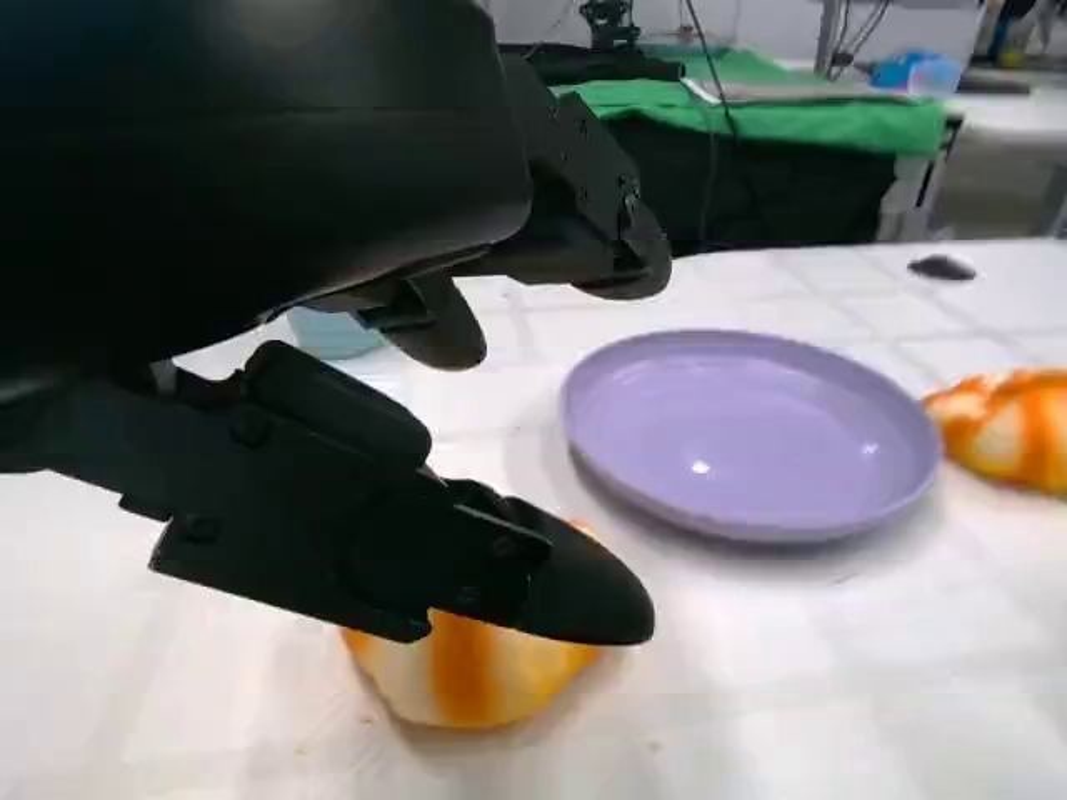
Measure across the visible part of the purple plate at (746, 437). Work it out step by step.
True size ≈ 18.9 cm
Edges: (564, 409), (935, 465)
Size in the image = √((935 − 564)² + (465 − 409)²) = 375 px
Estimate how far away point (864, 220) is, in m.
1.01
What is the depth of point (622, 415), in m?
0.39
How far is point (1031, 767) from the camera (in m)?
0.21
